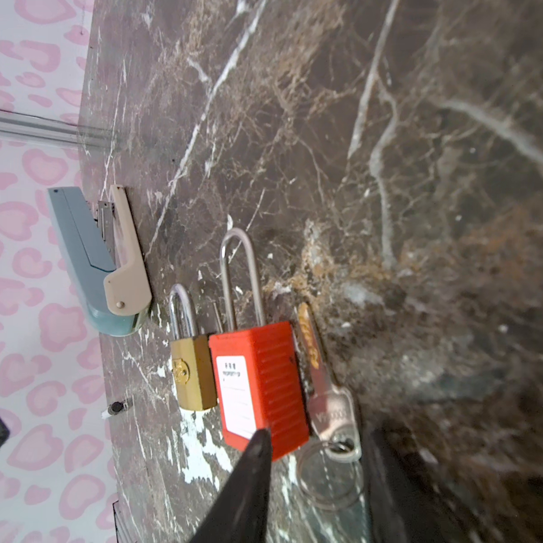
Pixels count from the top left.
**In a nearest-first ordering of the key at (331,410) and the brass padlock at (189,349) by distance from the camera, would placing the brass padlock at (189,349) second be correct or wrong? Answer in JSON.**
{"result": "correct"}

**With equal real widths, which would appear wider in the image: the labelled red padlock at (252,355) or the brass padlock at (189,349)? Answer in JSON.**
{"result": "the labelled red padlock"}

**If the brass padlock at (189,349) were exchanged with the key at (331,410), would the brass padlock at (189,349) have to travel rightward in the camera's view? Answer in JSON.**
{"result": "yes"}

